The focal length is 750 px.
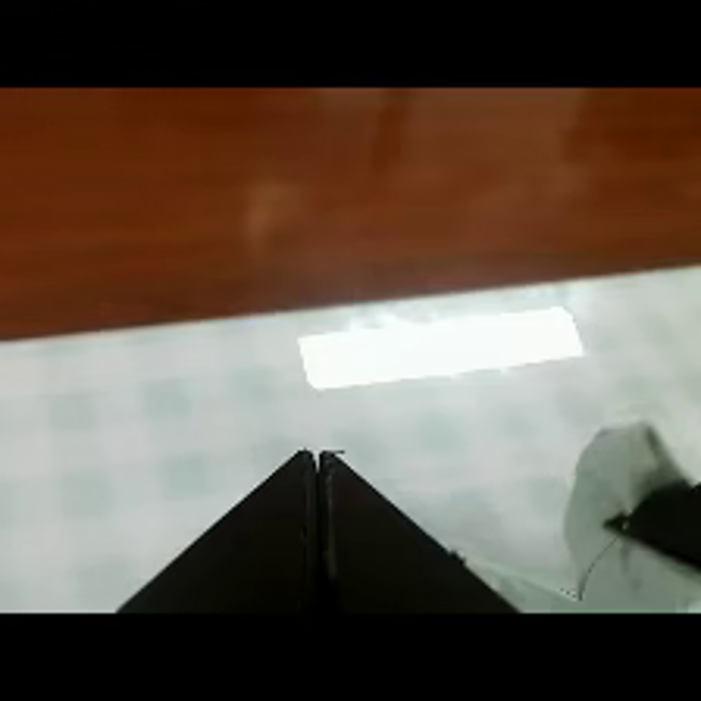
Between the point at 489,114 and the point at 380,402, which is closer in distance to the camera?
the point at 380,402

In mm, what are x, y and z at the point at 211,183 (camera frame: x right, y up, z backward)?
(-128, 200, -837)

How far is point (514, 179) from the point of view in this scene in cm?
95.9

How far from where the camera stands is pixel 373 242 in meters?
0.832

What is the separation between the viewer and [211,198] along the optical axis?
2.694 ft

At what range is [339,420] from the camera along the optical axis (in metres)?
0.674

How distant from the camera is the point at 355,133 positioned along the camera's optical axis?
95.0cm

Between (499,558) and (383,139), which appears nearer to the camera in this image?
(499,558)

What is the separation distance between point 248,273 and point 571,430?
1.155ft

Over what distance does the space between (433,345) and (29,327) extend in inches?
15.00

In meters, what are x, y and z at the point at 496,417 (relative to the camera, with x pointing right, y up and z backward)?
(0.160, -0.052, -0.711)

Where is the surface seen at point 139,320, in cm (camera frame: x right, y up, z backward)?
(-17.4, 3.9, -69.9)

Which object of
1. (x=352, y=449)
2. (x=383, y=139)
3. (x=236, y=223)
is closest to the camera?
(x=352, y=449)

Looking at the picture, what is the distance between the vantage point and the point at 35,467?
0.589 m

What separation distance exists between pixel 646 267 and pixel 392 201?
0.315m

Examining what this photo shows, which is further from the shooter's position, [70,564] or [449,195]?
[449,195]

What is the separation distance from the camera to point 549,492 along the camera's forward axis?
669mm

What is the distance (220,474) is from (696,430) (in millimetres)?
476

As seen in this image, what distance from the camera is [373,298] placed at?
2.553ft

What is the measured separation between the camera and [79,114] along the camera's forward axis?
0.862 meters

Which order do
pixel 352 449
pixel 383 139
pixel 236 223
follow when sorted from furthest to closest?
pixel 383 139 > pixel 236 223 > pixel 352 449

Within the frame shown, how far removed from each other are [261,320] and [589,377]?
339mm

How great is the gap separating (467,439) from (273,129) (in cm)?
46.7
